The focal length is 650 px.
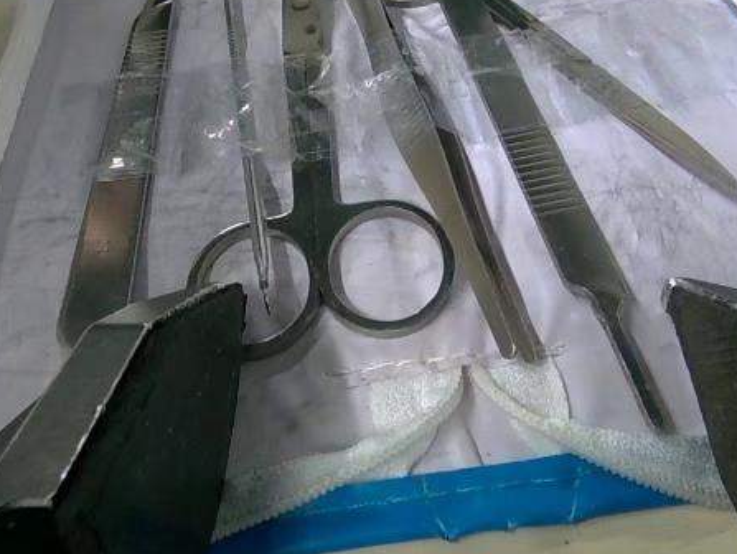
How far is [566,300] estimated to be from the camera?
9.6cm

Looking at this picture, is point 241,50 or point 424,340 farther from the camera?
point 241,50

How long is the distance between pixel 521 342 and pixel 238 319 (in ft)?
0.135

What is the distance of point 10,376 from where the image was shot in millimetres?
93

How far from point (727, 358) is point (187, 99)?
0.352 feet

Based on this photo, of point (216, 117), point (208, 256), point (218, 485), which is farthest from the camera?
point (216, 117)

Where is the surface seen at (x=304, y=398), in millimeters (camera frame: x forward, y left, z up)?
(91, 9, -17)

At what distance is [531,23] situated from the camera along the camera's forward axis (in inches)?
5.47

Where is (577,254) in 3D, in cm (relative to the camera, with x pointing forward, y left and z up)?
(10.0, -3.3, 0.4)

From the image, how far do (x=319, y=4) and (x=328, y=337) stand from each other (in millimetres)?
90

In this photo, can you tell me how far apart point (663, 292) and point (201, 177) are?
80 millimetres

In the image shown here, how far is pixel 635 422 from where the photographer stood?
83mm

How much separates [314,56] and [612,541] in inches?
4.24

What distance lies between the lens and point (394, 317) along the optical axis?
0.098 m

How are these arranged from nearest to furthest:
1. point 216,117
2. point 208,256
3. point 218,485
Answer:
1. point 218,485
2. point 208,256
3. point 216,117

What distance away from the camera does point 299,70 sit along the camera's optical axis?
135 millimetres

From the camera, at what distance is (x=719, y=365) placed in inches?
3.43

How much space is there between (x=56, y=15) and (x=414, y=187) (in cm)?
10.4

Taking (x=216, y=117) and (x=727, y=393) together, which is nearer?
(x=727, y=393)

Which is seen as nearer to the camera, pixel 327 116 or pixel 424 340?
pixel 424 340

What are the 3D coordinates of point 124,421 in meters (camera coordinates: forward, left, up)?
(0.063, 0.023, -0.014)

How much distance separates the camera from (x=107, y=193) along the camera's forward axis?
0.378 ft

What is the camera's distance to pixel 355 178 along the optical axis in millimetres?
115
